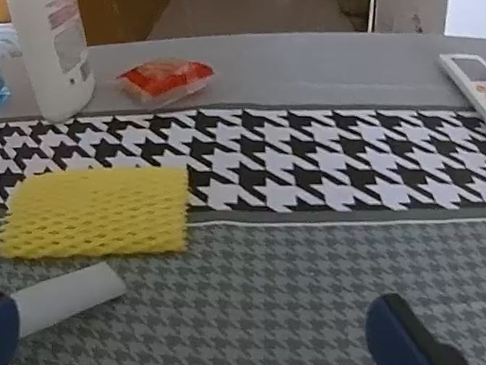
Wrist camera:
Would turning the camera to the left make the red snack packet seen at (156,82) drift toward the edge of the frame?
no
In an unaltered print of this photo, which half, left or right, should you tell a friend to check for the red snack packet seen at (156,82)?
left
